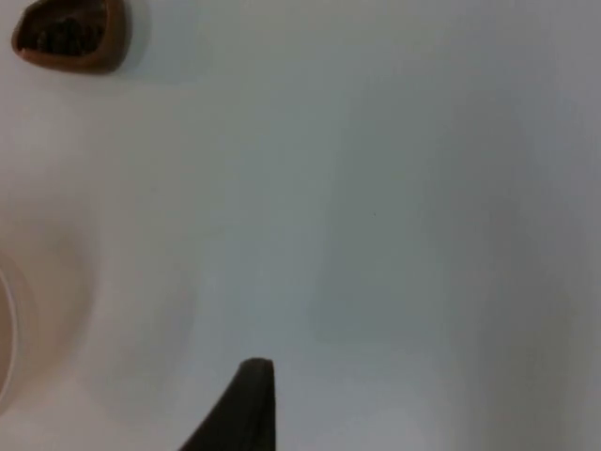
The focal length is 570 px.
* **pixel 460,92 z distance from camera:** 40 centimetres.
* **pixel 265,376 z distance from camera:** 11 centimetres.
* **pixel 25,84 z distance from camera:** 47 centimetres.
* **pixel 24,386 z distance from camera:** 42 centimetres.
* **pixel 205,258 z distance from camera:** 41 centimetres.
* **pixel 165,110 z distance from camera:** 44 centimetres.
